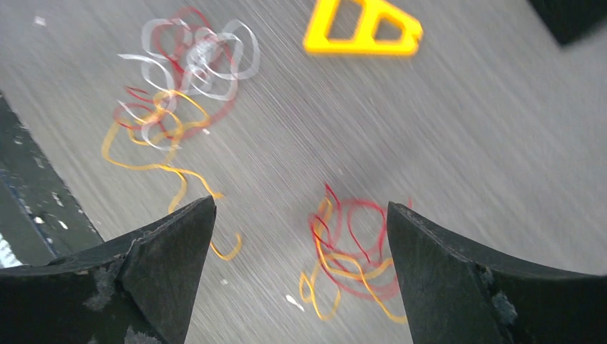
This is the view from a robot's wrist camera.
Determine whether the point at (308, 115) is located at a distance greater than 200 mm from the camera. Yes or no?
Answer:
Yes
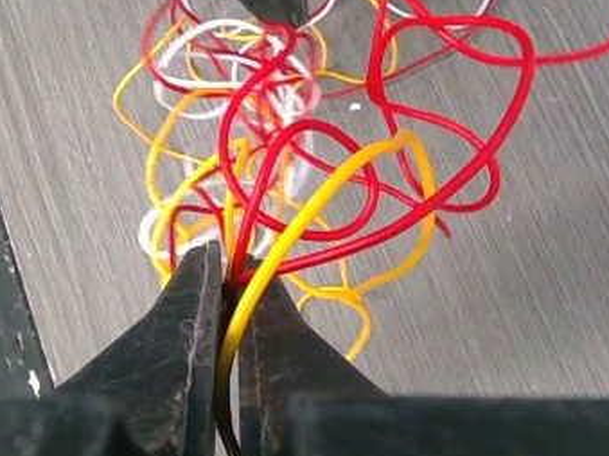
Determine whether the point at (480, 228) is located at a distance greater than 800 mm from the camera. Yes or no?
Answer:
No
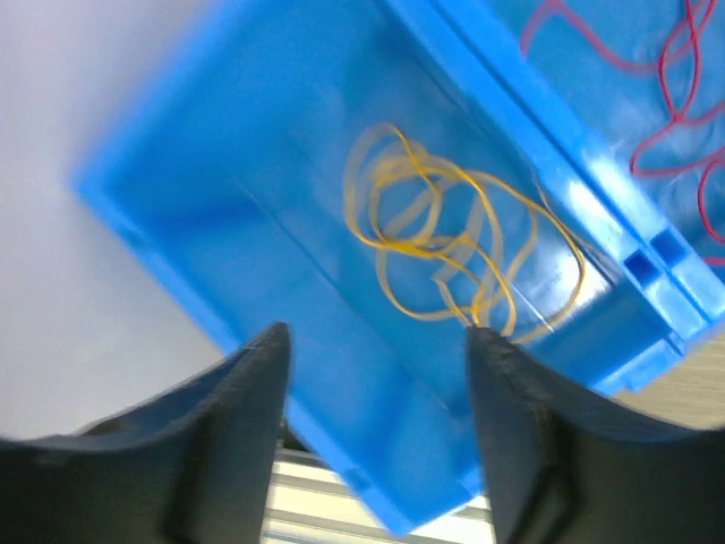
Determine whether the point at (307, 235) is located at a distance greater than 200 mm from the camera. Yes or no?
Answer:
Yes
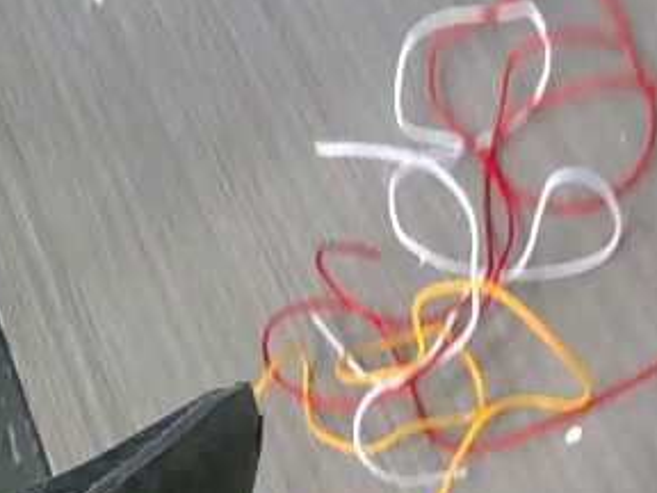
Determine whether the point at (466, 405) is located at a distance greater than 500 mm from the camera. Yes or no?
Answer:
No
